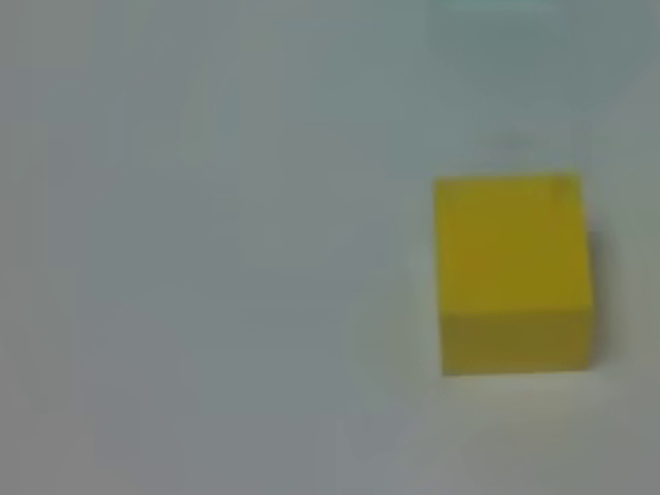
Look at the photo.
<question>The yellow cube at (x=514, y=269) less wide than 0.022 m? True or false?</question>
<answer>false</answer>
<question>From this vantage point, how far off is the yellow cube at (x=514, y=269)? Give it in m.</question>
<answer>0.356 m</answer>
